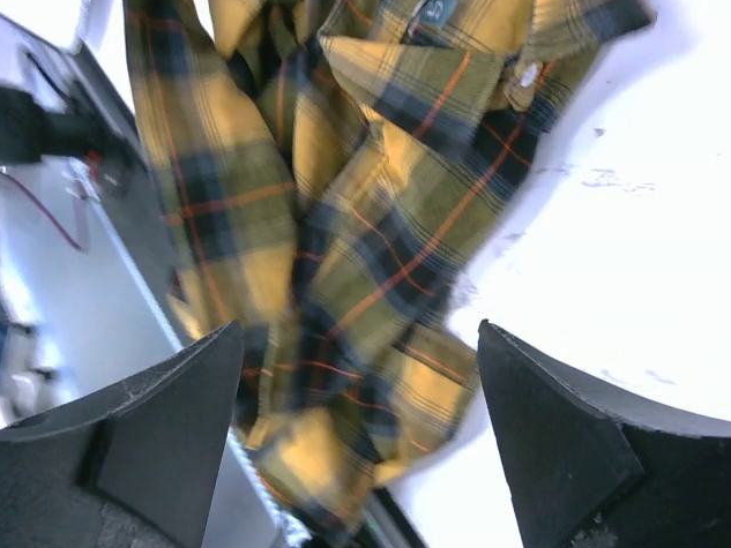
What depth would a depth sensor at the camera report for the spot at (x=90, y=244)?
Maybe 67.3 cm.
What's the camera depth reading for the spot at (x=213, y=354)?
That's 12.3 cm.
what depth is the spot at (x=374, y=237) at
Maybe 31.9 cm.
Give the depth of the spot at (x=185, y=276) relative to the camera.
32.4 cm from the camera.
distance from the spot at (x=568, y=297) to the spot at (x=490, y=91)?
Somewhere around 13.6 cm.
